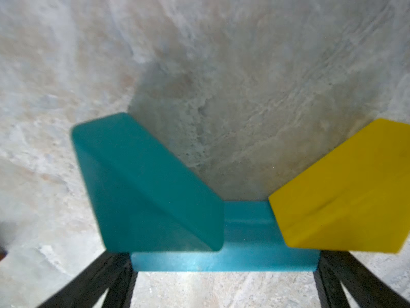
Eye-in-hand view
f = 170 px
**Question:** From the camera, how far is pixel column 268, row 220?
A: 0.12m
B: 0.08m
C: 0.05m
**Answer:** B

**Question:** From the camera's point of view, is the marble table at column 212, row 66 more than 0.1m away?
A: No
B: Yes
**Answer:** A

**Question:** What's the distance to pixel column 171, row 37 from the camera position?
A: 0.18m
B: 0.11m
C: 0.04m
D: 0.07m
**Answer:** D

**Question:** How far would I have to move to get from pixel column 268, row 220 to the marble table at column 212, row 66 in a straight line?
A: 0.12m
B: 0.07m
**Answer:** B

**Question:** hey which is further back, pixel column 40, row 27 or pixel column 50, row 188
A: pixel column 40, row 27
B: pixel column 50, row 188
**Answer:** B

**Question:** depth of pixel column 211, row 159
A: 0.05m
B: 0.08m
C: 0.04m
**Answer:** B

